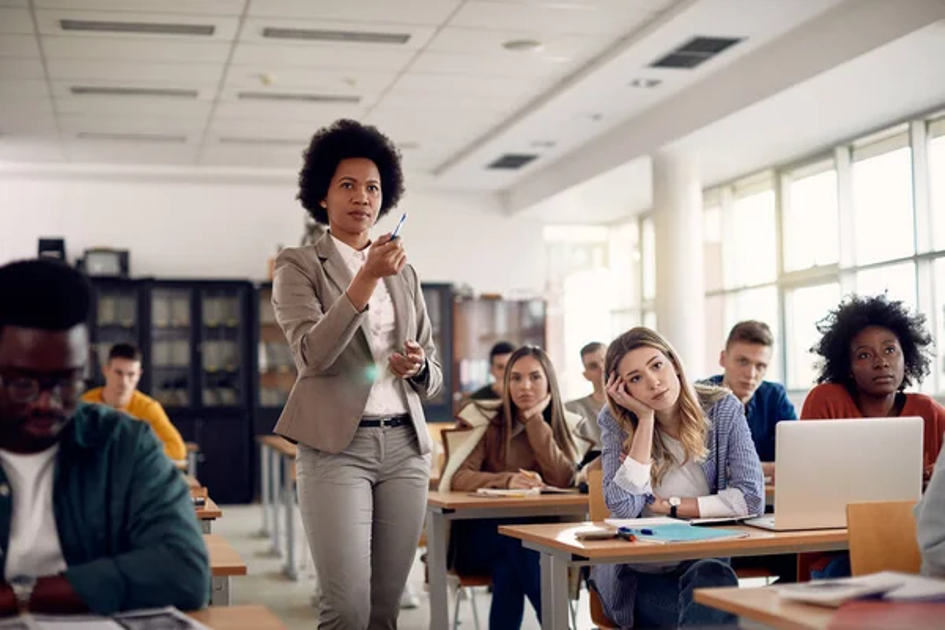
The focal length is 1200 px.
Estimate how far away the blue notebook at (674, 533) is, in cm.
280.5
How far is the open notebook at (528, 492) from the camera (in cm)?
434.4
